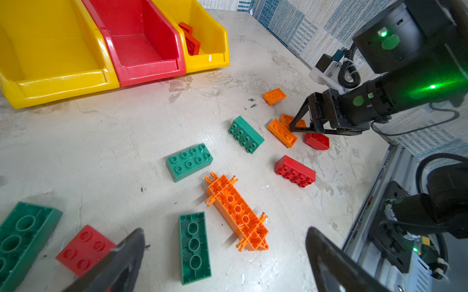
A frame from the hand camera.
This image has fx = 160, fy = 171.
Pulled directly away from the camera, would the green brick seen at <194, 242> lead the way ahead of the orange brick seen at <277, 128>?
no
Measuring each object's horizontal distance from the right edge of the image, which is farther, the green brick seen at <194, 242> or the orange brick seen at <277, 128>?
the green brick
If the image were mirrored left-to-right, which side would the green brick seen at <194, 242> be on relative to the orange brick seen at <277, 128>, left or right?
right
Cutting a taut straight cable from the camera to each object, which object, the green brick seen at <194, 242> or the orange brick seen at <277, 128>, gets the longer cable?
the orange brick
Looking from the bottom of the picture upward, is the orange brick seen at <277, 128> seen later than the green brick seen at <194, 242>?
yes
